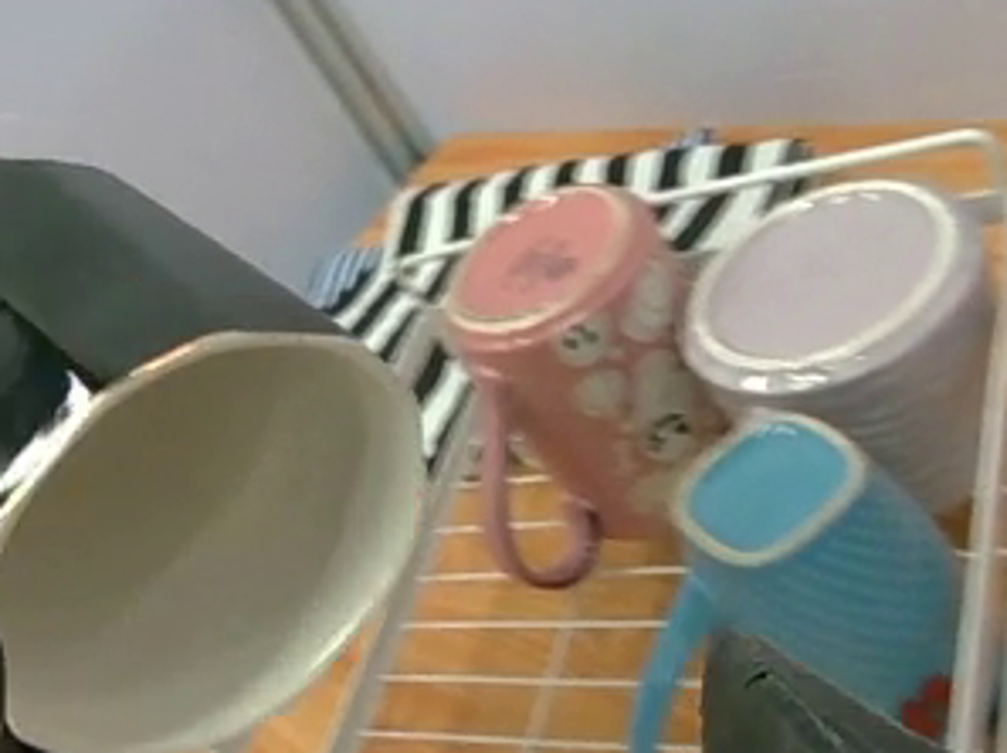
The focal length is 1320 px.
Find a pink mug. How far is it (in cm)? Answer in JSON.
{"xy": [567, 296], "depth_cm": 45.7}
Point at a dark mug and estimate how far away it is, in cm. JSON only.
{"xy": [147, 466], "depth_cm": 21.3}
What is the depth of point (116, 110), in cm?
86.6
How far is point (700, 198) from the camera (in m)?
0.692
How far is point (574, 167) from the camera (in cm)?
77.5
